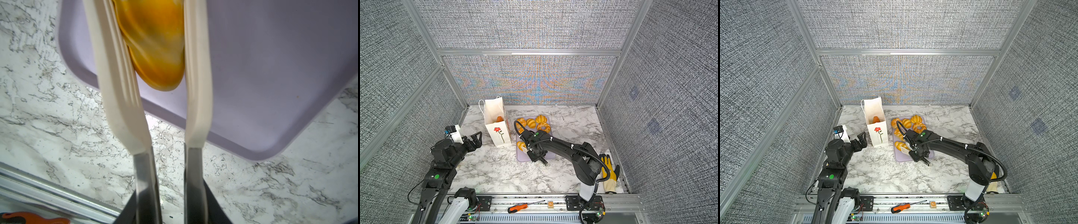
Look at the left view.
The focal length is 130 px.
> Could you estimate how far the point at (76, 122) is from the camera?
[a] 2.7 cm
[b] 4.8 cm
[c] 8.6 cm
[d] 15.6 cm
d
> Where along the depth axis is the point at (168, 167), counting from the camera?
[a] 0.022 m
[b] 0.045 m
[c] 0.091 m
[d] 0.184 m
d
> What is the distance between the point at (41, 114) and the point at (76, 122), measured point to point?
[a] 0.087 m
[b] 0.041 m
b
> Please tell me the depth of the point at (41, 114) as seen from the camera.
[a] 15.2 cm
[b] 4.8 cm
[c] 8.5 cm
a
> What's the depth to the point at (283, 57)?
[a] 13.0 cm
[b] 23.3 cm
a
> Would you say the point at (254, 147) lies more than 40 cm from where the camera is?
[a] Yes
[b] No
b
